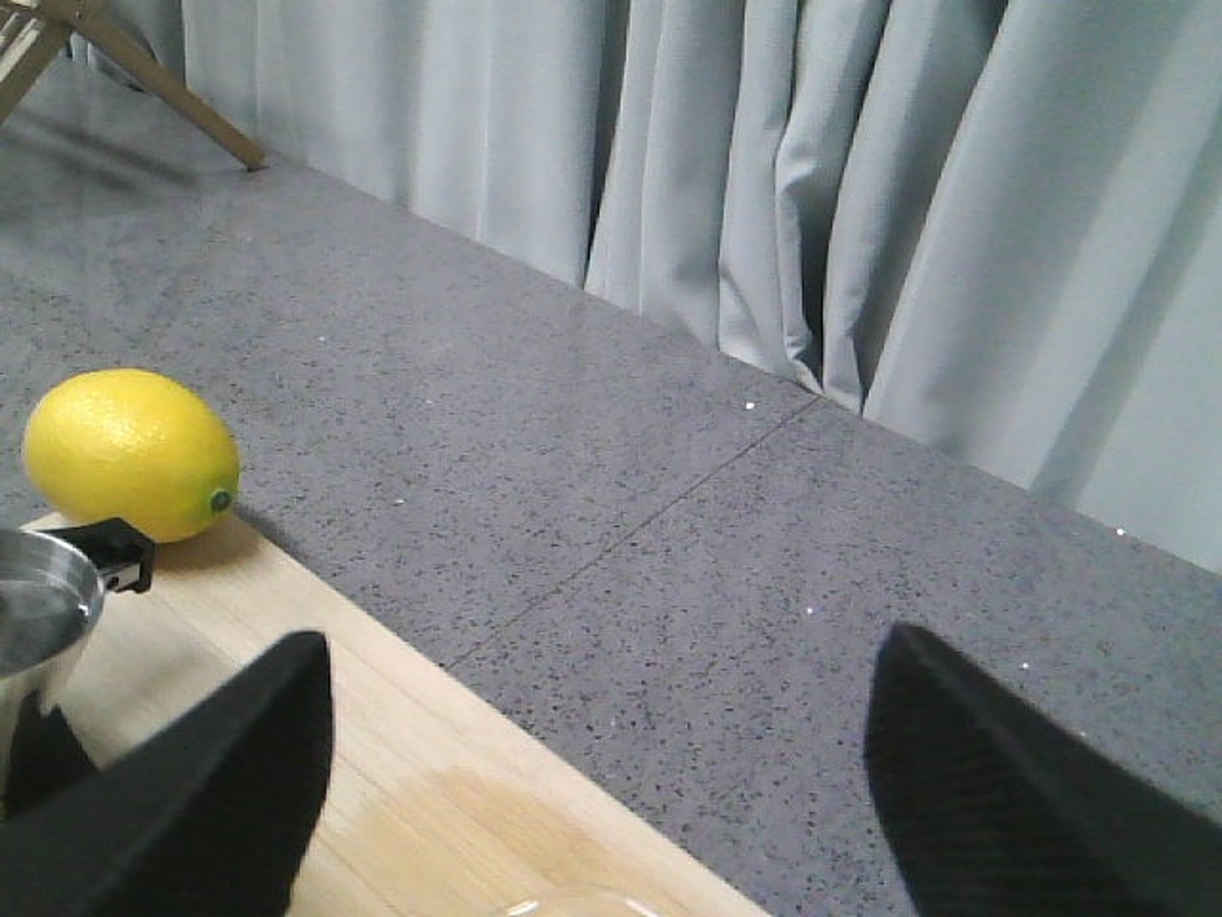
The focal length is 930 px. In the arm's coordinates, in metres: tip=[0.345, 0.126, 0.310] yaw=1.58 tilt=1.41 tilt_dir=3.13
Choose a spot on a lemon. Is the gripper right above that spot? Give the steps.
Lemon: pixel (125, 444)
Where the gripper would land: below the picture
Gap right in the picture ≈ -0.163 m
Gap up in the picture ≈ 0.212 m
Picture right, in the arm's axes = (cos(yaw), sin(yaw)) = (cos(1.58), sin(1.58)) = (-0.009, 1.000)
Picture up, in the arm's axes = (-sin(yaw), cos(yaw)) = (-1.000, -0.009)
Move = gap right × picture right + gap up × picture up = -0.163 × (-0.009, 1.000) + 0.212 × (-1.000, -0.009) = (-0.211, -0.165) m
Target = tip + move = (0.345, 0.126) + (-0.211, -0.165) = (0.134, -0.039) m
Distance to move = √((-0.211)² + (-0.165)²) = 0.268 m
Lined up (within 0.02 m)? 0.268 ≥ 0.02, so no
